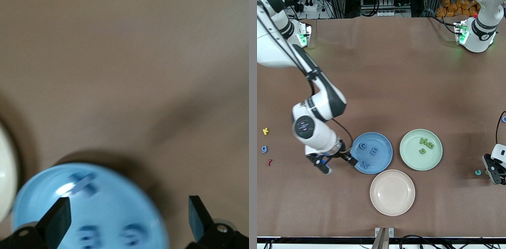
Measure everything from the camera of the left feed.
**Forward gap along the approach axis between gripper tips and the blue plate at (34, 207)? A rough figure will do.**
92 millimetres

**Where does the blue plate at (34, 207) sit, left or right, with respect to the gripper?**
Left

